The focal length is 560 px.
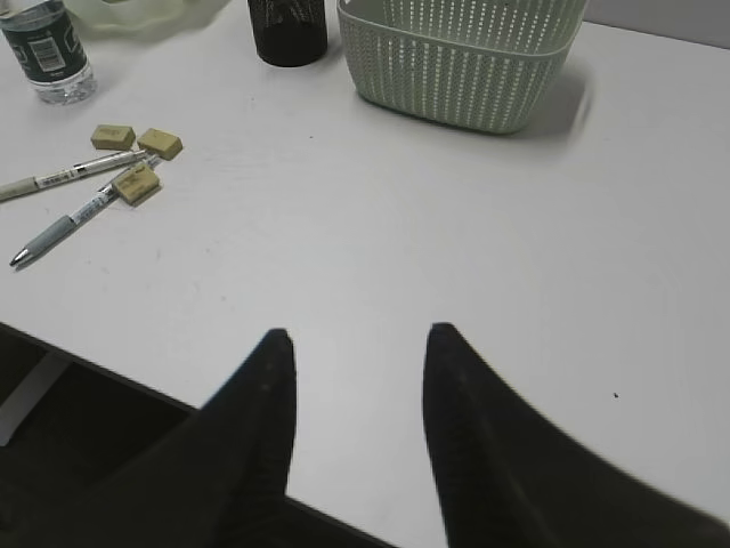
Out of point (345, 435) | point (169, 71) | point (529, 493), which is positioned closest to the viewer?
point (529, 493)

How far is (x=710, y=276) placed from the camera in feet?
1.312

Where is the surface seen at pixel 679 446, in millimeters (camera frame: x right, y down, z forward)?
(181, 112, 327)

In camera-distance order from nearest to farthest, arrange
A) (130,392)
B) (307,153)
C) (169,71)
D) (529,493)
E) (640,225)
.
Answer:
(529,493) → (130,392) → (640,225) → (307,153) → (169,71)

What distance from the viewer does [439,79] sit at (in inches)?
18.55

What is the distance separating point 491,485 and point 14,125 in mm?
600

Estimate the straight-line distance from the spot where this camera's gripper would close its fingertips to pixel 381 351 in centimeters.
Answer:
25.3

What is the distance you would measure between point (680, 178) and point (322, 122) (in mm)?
310

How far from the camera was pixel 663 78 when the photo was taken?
0.547 metres

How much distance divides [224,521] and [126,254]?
0.408 meters

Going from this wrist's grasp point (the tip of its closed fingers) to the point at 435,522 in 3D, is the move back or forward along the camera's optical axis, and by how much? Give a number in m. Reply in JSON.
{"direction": "forward", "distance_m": 0.185}

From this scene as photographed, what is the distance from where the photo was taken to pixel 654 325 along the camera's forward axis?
0.377 m

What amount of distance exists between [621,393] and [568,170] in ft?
0.654

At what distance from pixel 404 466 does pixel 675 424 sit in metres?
0.164

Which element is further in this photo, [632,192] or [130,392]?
[632,192]

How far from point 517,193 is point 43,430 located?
1039mm

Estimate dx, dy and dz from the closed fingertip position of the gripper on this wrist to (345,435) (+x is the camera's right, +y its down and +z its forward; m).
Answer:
(-0.012, 0.084, 0.216)

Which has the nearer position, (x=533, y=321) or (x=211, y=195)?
(x=533, y=321)

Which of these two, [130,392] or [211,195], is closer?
[130,392]

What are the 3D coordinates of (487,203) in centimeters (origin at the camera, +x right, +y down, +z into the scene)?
(9.7, -4.0, 45.1)

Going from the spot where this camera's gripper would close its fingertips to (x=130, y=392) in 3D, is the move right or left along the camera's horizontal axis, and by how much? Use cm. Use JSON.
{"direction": "left", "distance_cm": 15.4}

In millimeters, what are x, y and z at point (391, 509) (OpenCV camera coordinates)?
(14, 142, 311)

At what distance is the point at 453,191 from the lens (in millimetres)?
461

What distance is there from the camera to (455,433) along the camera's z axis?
0.093 m

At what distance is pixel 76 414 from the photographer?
1094mm

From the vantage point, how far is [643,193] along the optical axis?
1.484 feet

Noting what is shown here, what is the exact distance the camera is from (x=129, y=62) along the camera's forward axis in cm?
59.5
